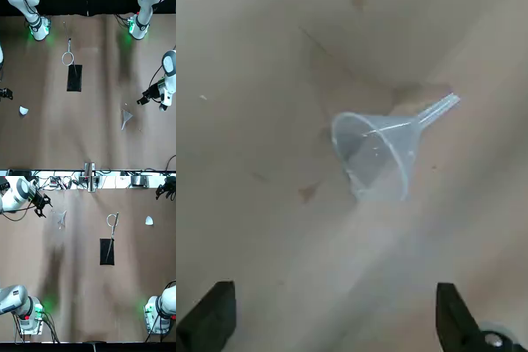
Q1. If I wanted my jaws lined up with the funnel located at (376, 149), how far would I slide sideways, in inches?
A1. Looks like 1.0 in right.

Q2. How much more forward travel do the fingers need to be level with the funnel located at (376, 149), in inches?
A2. 7.6 in in the pointing direction.

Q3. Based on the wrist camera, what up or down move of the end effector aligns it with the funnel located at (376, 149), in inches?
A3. Offset is 2.1 in up.

